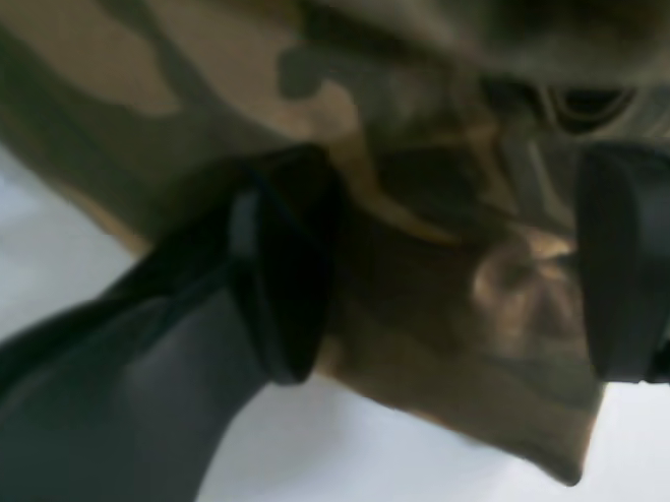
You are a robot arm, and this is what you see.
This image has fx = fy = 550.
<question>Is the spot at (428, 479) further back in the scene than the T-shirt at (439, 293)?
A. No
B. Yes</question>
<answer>B</answer>
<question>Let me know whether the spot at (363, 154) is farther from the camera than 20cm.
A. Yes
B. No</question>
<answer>B</answer>
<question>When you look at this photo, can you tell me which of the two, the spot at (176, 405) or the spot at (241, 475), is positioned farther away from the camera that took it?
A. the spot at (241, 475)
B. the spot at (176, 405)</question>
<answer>A</answer>
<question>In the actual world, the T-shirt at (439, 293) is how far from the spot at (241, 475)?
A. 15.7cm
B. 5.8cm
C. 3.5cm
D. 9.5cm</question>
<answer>B</answer>
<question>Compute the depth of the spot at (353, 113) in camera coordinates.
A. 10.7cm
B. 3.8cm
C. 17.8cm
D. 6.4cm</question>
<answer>A</answer>
